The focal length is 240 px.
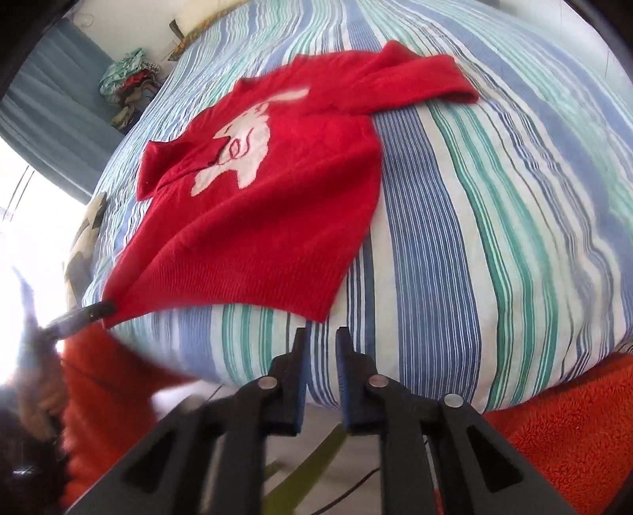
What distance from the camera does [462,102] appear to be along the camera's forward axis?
185 millimetres

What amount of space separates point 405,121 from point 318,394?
0.26 metres

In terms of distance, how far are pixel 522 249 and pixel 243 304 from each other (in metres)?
0.22

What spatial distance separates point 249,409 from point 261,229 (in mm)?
157

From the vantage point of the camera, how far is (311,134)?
22.7cm

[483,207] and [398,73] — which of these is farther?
[398,73]

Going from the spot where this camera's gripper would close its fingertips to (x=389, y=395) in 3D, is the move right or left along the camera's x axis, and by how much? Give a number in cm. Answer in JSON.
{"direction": "right", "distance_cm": 2.2}

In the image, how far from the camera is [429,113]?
19.7 cm

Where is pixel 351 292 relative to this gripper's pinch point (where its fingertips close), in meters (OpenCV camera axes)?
(0.022, -0.021, 0.040)

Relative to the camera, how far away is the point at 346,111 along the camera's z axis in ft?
0.74

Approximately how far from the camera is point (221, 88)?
1.409ft

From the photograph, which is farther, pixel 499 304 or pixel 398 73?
pixel 398 73

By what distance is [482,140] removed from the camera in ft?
0.55

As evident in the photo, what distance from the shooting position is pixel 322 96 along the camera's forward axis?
9.83 inches

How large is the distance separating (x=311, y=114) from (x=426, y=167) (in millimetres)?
151

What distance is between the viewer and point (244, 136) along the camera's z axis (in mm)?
282

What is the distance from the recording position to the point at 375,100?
215mm

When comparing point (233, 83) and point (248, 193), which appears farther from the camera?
point (233, 83)

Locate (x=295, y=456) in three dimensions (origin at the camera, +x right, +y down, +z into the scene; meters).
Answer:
(-0.069, 0.562, 0.583)

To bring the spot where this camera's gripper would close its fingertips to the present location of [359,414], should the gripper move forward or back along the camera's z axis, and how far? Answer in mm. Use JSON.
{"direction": "back", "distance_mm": 64}

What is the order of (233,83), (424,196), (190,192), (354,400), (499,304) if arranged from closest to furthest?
1. (354,400)
2. (499,304)
3. (424,196)
4. (190,192)
5. (233,83)

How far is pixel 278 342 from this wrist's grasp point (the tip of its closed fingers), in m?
0.06

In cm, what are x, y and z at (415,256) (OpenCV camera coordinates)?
(6.7, -0.9, 16.0)

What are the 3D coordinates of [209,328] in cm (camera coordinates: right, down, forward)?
(-9.9, 5.3, 20.4)

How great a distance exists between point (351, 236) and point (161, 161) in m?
0.38

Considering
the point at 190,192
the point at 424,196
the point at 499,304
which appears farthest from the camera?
the point at 190,192

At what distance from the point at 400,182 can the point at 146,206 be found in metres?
0.41
